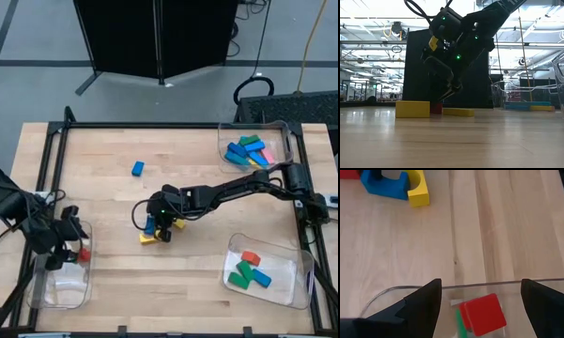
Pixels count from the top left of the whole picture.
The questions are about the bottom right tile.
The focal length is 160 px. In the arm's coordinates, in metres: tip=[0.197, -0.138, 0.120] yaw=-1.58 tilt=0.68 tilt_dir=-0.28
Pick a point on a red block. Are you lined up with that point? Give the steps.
Red block: at (484, 315)
Where the gripper would land if it went straight down: (454, 300)
Gap right in the image ≈ 0.021 m
Gap up in the image ≈ -0.019 m
Image right, in the arm's axes = (cos(yaw), sin(yaw)) = (cos(-1.58), sin(-1.58)) = (-0.009, -1.000)
Image up, in the arm's axes = (-sin(yaw), cos(yaw)) = (1.000, -0.009)
Move = gap right × image right + gap up × image up = 0.021 × (-0.009, -1.000) + (-0.019) × (1.000, -0.009) = (-0.019, -0.021) m
Target = tip + move = (0.197, -0.138) + (-0.019, -0.021) = (0.178, -0.159) m
Length of the move = √((-0.019)² + (-0.021)²) = 0.028 m
Lined up (within 0.02 m)? 0.028 ≥ 0.02, so no
